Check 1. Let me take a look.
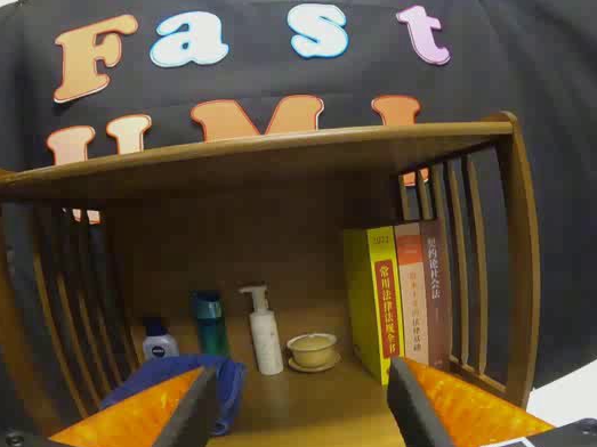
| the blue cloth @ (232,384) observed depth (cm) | 49.8 |
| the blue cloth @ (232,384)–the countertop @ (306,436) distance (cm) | 13.9 |
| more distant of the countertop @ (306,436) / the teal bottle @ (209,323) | teal bottle |
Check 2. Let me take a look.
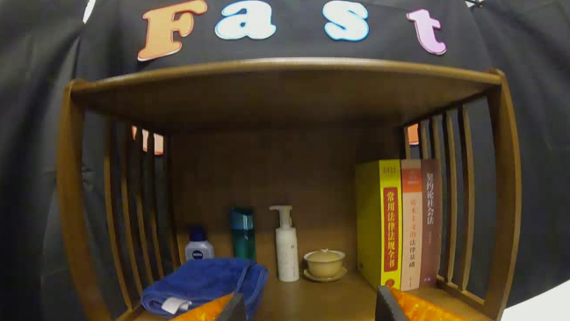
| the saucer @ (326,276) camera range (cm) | 57.3 |
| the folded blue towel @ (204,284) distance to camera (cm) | 42.2 |
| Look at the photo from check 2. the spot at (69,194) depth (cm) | 30.6 |
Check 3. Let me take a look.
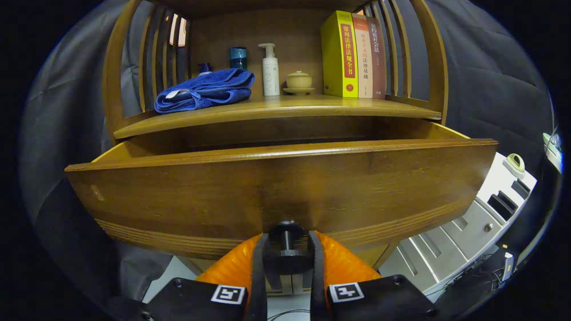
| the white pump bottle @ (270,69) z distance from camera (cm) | 49.7 |
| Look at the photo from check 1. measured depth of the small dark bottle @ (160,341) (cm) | 62.4 |
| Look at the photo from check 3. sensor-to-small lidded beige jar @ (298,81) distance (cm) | 49.3 |
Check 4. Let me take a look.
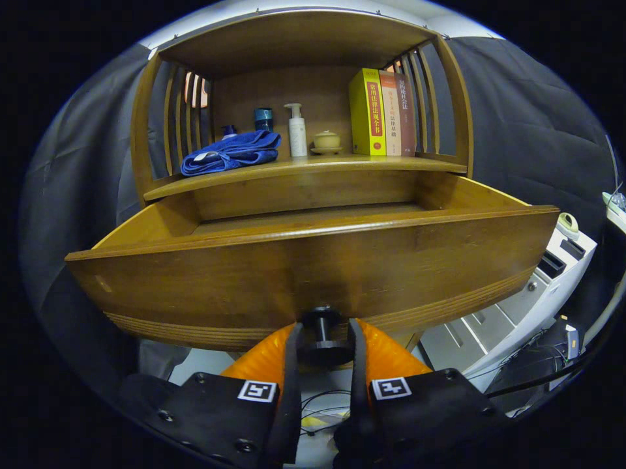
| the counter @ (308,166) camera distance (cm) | 29.1 |
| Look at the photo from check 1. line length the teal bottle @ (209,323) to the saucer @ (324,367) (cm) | 23.0 |
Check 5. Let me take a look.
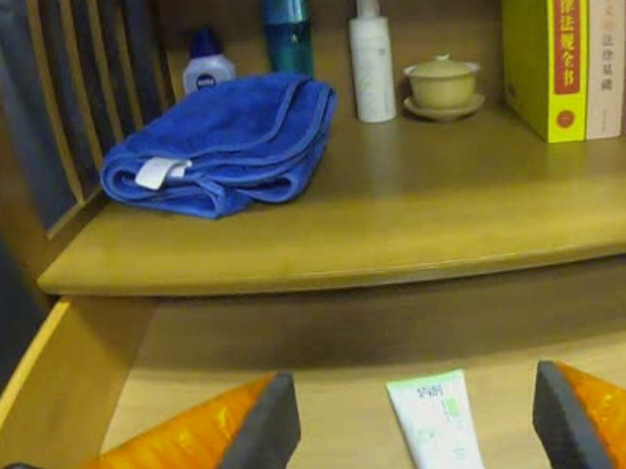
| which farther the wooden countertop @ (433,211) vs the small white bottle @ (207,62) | small white bottle |
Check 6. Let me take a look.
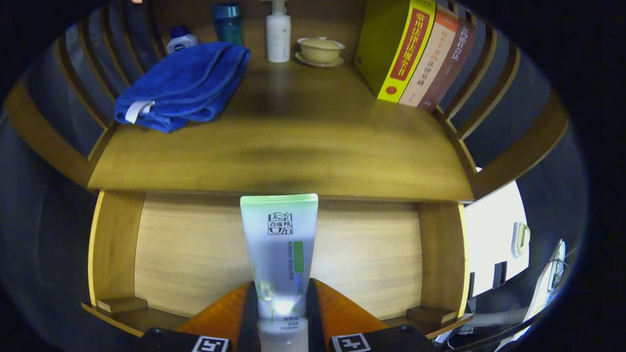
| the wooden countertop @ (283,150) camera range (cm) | 22.4 |
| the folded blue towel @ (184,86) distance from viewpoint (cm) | 19.6 |
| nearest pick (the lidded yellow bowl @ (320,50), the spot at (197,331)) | spot at (197,331) |
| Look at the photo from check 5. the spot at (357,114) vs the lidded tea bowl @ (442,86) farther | spot at (357,114) |
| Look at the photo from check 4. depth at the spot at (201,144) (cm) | 48.3 |
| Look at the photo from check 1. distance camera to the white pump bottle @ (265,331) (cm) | 65.6 |
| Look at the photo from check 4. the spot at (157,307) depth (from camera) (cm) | 13.9 |
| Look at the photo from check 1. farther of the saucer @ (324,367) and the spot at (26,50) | spot at (26,50) |
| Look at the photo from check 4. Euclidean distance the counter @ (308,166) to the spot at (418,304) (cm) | 24.4 |
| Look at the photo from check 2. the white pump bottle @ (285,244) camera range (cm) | 60.9 |
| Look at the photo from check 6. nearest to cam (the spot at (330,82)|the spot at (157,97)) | spot at (157,97) |
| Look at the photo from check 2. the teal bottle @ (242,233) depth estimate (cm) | 60.5 |
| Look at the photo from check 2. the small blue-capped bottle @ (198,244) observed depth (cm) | 59.8 |
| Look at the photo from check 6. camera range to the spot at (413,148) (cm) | 25.8 |
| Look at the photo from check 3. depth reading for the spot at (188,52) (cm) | 44.9 |
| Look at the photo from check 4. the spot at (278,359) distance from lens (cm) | 9.2 |
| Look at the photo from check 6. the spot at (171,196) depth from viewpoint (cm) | 27.9 |
